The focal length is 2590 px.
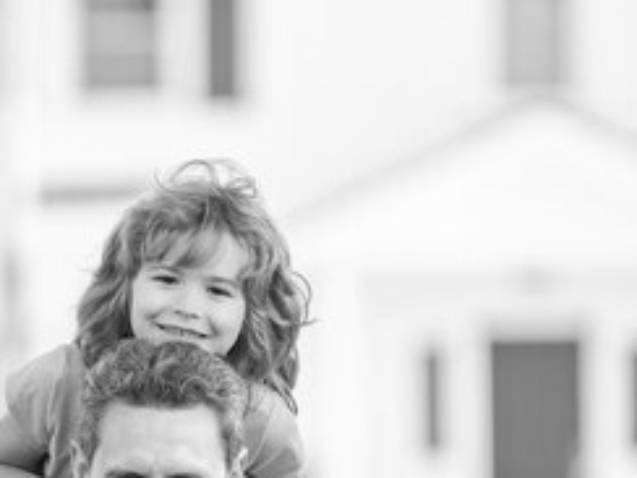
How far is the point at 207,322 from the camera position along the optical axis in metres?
6.81

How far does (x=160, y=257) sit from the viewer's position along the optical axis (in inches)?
268

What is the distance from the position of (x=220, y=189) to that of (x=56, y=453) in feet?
2.92

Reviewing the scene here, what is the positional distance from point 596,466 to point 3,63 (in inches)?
247

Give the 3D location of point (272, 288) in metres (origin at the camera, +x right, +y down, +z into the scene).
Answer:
(-0.12, 0.13, 6.97)

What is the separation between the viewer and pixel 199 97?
75.7ft

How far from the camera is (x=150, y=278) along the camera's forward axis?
269 inches

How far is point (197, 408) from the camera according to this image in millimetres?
5706

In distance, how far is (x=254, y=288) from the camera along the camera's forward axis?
6.90 m

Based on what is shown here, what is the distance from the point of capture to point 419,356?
76.0ft

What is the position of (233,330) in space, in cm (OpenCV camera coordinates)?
(-23, 24, 687)

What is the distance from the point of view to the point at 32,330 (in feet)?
74.3

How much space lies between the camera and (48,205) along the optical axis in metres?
22.8

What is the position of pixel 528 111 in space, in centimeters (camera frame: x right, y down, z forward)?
(170, -103, 2119)
